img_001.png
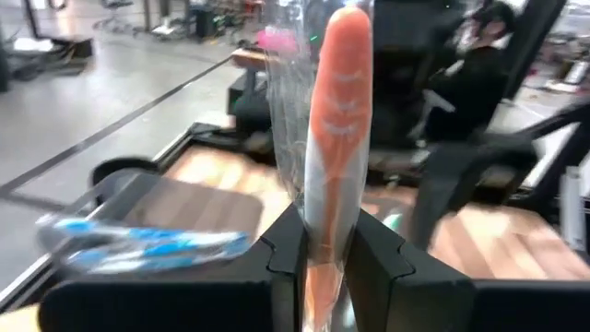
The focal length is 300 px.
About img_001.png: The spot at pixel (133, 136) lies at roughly 238 cm from the camera.
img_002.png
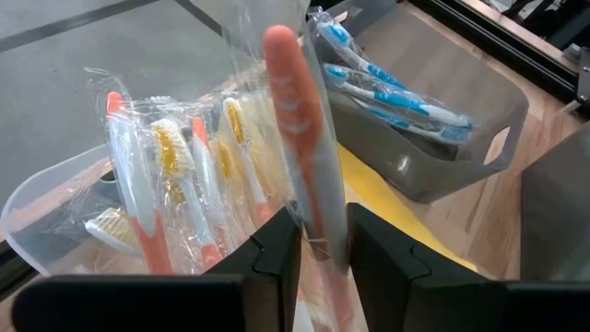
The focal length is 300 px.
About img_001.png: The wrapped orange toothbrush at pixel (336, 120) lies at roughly 7 cm from the camera.
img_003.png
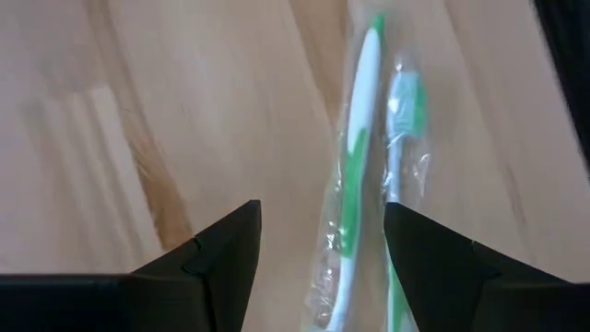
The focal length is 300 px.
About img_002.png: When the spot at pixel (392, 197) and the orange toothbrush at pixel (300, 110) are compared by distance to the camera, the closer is the orange toothbrush at pixel (300, 110).
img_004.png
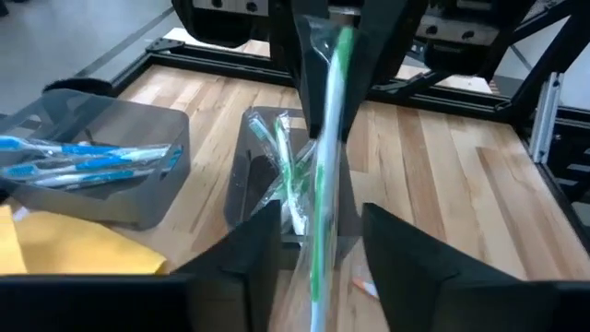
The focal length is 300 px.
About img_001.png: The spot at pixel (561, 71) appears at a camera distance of 442 cm.
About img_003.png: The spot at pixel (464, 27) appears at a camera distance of 16 cm.
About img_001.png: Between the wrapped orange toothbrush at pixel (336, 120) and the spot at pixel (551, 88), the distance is 606 cm.
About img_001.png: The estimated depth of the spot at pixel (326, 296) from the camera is 10 cm.
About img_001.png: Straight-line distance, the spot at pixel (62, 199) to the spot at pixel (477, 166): 207 cm.
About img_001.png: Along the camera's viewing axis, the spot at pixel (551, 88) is 454 cm out.
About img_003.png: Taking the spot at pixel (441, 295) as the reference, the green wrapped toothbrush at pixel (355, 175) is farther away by 8 cm.
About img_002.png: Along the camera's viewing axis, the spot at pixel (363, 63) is 29 cm out.
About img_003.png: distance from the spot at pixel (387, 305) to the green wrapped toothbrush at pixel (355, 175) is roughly 7 cm
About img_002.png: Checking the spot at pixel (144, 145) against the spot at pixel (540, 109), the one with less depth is the spot at pixel (144, 145).
